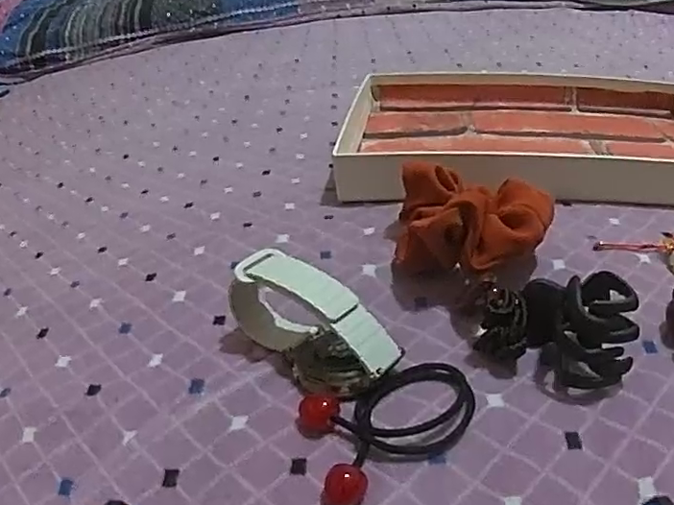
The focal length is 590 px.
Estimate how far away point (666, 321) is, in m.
0.270
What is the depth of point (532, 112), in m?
0.545
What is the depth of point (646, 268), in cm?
30.9
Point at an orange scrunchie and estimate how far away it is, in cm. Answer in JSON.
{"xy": [475, 228], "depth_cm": 27.5}
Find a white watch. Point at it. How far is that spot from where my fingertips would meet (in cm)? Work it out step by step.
Where the fingertips would meet: at (382, 481), depth ≈ 13.1 cm
White watch: at (304, 284), depth ≈ 25.0 cm
Forward = object depth − fingertip depth = 25.0 − 13.1 = 11.9 cm
Right of the fingertips ≈ -3.3 cm
Down from the fingertips ≈ -5.3 cm
Distance = √(forward² + right² + down²) = √(11.9² + (-3.3)² + (-5.3)²) = 13.4 cm
